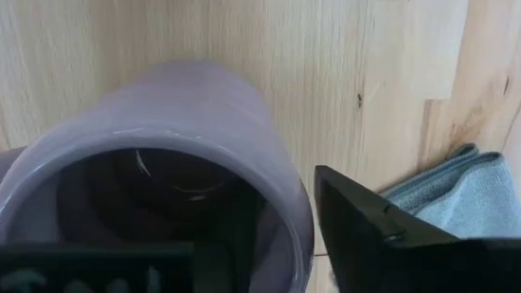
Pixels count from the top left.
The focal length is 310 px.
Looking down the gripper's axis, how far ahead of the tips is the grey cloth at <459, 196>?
10.8 cm.
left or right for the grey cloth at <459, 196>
Right.
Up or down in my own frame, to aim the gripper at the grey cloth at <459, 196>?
Down.
